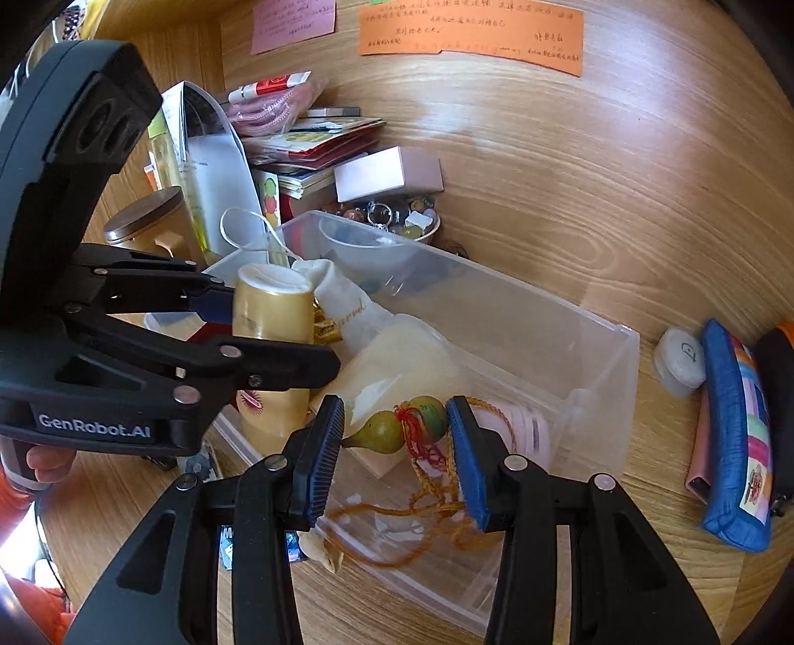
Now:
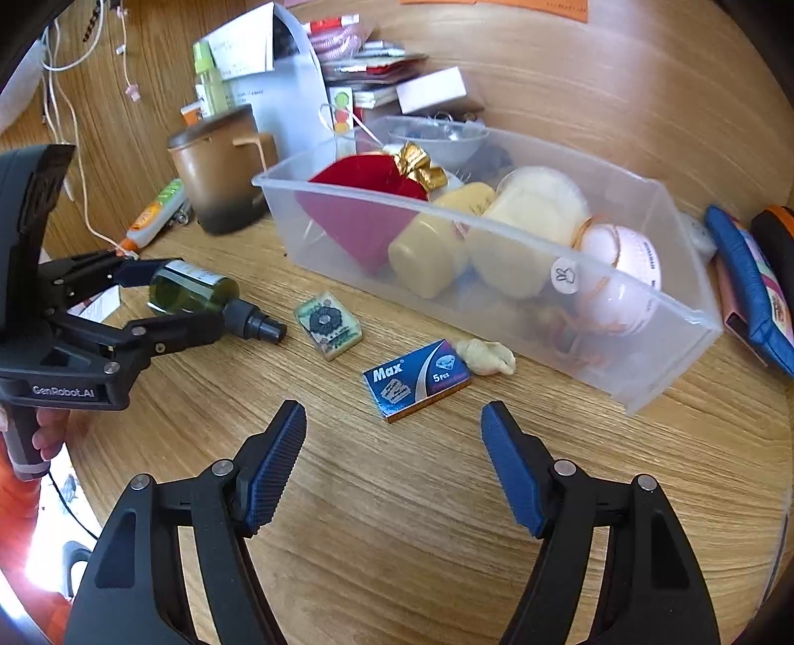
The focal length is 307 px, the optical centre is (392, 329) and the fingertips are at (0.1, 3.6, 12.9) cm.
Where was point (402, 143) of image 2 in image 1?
[321, 250]
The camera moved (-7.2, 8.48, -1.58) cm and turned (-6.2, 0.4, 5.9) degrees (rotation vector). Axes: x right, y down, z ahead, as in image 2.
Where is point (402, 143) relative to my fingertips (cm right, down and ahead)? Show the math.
In image 1: (321, 250)
Lens distortion: large, but it has little effect on this depth
Without the rotation = (321, 250) rotated by (6.2, -0.4, -5.9) degrees = (307, 222)
Disparity in x = 307 − 402 = -95 px
Pixels from centre = 307 − 392 = -85 px
Depth = (focal length × move right − pixels from centre × move ahead) / disparity = (307 × (-7.2) − (-85) × (-1.58)) / (-95) = (-2210.4 − 134.3) / (-95) = -2344.7 / (-95) = 24.7 cm
Right of the camera ≈ 0.9 cm
Down from the camera ≈ -17.3 cm
From the fingertips = (right, down, depth) − fingertips = (0.9, -17.3, 24.7) − (0.1, 3.6, 12.9) = (0.8, -20.9, 11.8) cm
Between the fingers? no
